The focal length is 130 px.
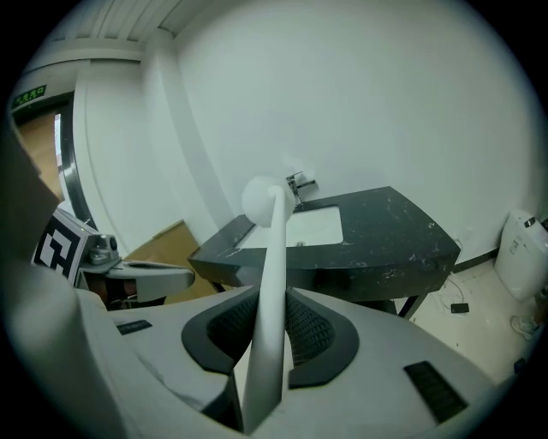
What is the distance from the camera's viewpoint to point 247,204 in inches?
9.09

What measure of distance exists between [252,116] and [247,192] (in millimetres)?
751

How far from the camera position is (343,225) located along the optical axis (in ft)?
1.346

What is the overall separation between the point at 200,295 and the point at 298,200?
119.2 cm

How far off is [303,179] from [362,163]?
35.1cm

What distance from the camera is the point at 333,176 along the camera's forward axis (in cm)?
68.5

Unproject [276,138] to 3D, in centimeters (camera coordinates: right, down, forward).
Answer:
(1.9, -48.4, 69.7)

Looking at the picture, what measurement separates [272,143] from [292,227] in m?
0.524

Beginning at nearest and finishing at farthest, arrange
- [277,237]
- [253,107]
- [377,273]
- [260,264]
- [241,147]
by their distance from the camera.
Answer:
[277,237], [377,273], [260,264], [253,107], [241,147]

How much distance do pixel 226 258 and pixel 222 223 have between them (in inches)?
22.76

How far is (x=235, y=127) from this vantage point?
744mm

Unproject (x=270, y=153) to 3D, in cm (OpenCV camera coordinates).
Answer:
(-2.3, -41.2, 75.7)

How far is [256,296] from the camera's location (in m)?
0.091

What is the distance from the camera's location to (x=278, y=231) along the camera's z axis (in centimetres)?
14.0

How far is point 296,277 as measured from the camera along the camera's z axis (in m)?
0.333

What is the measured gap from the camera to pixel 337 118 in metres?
0.538

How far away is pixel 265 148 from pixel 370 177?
64.6cm

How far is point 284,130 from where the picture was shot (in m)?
0.662

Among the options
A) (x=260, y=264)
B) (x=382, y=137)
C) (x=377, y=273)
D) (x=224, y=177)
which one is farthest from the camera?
(x=224, y=177)

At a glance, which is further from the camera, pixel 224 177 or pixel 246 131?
pixel 224 177

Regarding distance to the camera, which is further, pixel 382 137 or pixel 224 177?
pixel 224 177

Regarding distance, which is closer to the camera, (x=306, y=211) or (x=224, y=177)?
(x=306, y=211)

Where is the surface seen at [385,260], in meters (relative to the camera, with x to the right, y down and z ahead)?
(0.247, 0.089, 0.226)
